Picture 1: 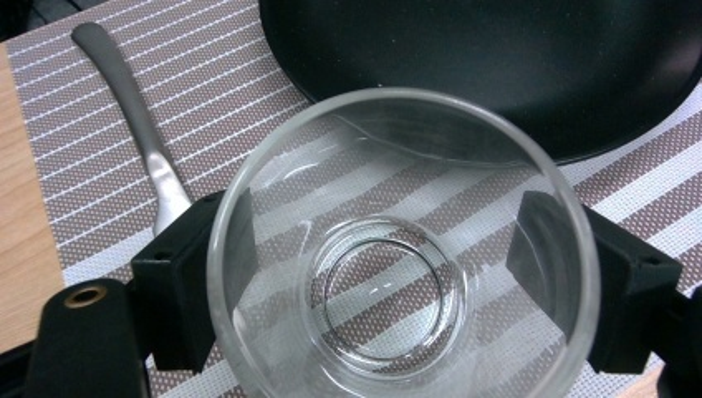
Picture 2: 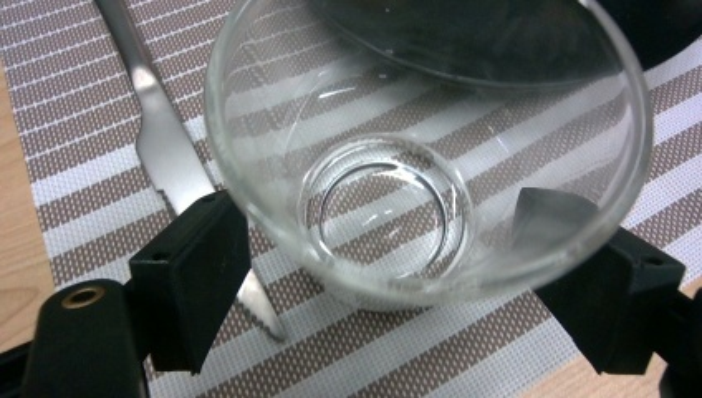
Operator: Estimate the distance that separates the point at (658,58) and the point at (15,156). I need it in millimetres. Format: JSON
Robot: {"value_mm": 256}
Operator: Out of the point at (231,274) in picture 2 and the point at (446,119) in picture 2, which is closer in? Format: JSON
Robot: {"value": "point at (231,274) in picture 2"}
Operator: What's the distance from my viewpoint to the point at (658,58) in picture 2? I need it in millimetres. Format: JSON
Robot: {"value_mm": 133}
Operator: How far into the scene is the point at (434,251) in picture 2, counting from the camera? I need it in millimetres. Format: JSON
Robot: {"value_mm": 135}
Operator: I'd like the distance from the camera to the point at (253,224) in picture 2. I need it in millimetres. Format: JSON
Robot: {"value_mm": 138}
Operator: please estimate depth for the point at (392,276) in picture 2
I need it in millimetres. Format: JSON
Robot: {"value_mm": 132}
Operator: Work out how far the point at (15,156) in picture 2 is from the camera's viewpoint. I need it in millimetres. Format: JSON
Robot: {"value_mm": 147}
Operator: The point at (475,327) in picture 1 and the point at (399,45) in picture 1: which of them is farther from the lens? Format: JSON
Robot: {"value": "point at (399,45) in picture 1"}
